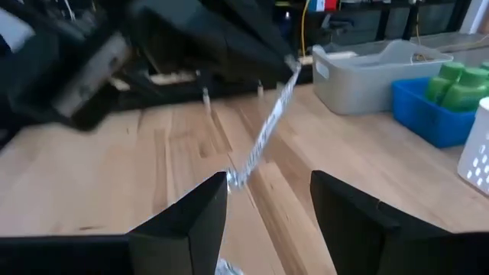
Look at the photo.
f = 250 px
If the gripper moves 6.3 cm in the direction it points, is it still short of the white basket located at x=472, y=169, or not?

Yes.

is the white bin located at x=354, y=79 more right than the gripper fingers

Yes.

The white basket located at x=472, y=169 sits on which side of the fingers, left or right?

From what I can see, right.

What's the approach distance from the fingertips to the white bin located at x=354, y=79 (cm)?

28.2 cm or so.

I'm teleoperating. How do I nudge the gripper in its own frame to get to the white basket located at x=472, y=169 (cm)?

Go 22.4 cm to the right, 6.6 cm down and 13.5 cm forward.

